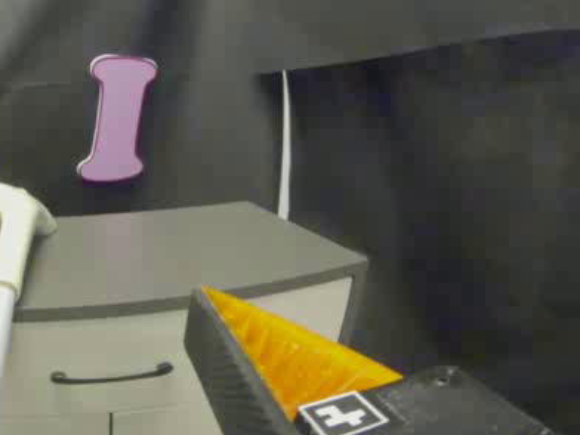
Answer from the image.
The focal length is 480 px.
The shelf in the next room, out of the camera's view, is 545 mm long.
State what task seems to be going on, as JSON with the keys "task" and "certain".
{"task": "unclear; the gripper is near a cabinet with drawers", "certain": false}
is the grey cabinet at (148, 261) behind the dark handle at (111, 375) depth-wise
Yes.
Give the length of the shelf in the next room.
545 mm
How much distance separates the camera from pixel (207, 34)? (in cm)
95.0 cm.
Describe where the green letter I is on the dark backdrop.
The I-shaped piece is pink-purple rather than green, and it's at the upper left, above the cabinet.
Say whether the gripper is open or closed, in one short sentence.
I can't tell whether the gripper is open or closed, since only part of it is in view.
Depth estimate for pixel (241, 156), please. (in cm)
106.0 cm.
